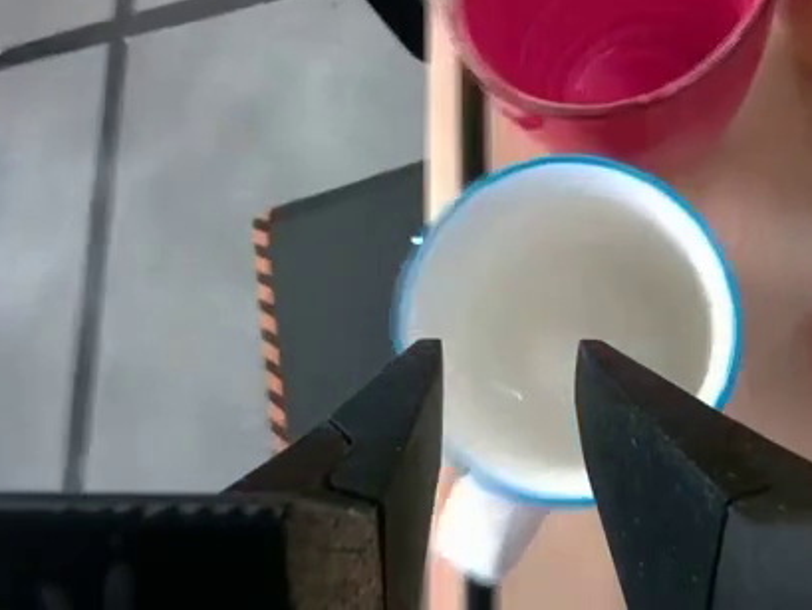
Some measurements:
**Question:** To put the white mug near (566, 255) dead centre, is aiming the camera a bit more to the right the correct fix?
**Answer:** yes

**Question:** Suppose the arm on whichever side of the frame is closer handles the white mug near (566, 255). Is that the right-side arm?
**Answer:** yes

